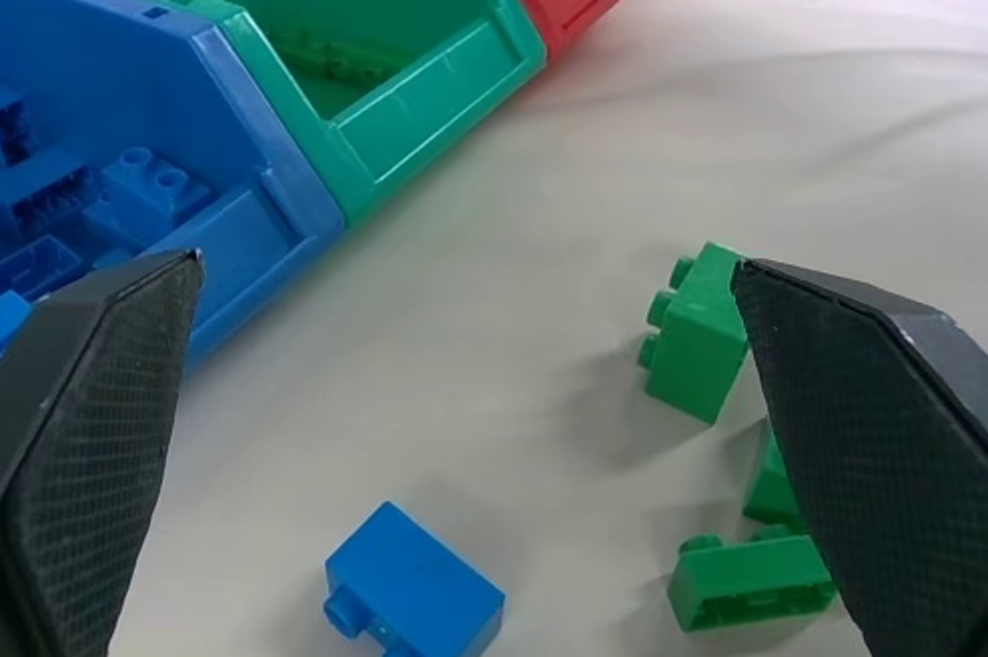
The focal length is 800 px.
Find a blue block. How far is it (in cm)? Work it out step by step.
Location: (415, 599)
Endpoints: (377, 640), (449, 551)
Apparent size = sqrt((449 - 377)^2 + (640 - 551)^2) = 114 px
Physical size ≈ 2.1 cm
Depth = focal length * physical size / apparent size = 800 * 2.1 / 114 = 14.7 cm
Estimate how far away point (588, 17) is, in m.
0.313
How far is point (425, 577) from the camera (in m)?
0.155
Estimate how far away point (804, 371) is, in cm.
8.5
